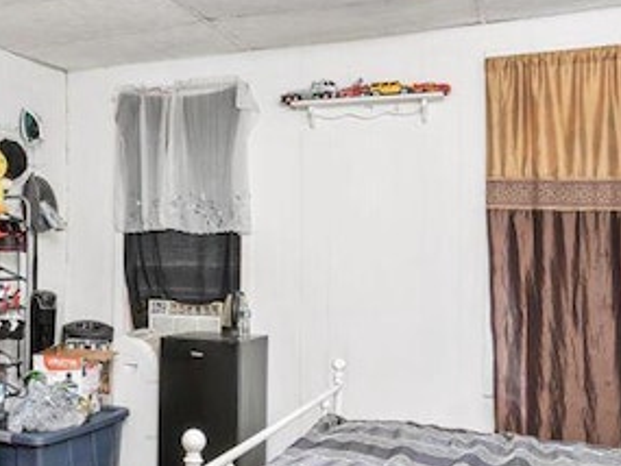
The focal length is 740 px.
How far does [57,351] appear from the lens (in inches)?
156

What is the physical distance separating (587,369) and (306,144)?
5.89ft

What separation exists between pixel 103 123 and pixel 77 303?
1.16 m

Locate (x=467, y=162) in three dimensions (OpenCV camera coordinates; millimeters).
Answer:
(771, -357, 4023)

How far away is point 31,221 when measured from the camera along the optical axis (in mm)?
4103

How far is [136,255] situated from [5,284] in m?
0.83

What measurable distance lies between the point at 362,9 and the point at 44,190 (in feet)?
6.72

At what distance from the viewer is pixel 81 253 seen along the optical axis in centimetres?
455

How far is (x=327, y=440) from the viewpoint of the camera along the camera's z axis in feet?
9.67

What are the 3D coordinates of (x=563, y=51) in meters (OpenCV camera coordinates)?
(1.18, -0.87, 3.88)

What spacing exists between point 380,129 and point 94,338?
6.60 feet

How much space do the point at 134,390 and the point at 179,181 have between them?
49.6 inches

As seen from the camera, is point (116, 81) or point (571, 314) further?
point (116, 81)

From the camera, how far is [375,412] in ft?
13.4

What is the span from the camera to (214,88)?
431 centimetres

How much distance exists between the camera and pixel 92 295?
451cm

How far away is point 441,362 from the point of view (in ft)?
13.2

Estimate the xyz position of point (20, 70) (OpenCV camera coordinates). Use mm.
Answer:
(-1715, -968, 4207)

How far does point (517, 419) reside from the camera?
383 centimetres
